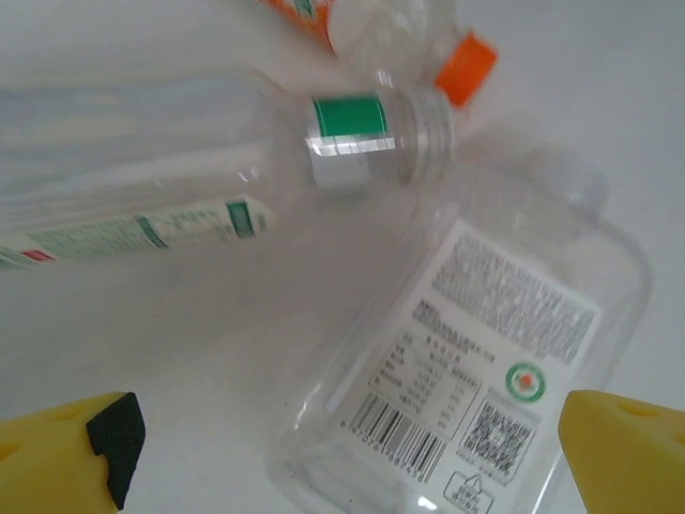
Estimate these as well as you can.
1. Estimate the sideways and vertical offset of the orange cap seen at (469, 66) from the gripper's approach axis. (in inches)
right 2.0 inches, then up 2.7 inches
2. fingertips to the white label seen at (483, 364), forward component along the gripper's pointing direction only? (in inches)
1.5 inches
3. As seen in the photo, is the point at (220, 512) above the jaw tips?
no
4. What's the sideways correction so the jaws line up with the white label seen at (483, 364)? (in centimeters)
right 4.4 centimeters
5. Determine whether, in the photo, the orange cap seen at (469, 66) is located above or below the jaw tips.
above
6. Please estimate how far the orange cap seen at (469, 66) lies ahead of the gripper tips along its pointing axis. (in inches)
5.1 inches
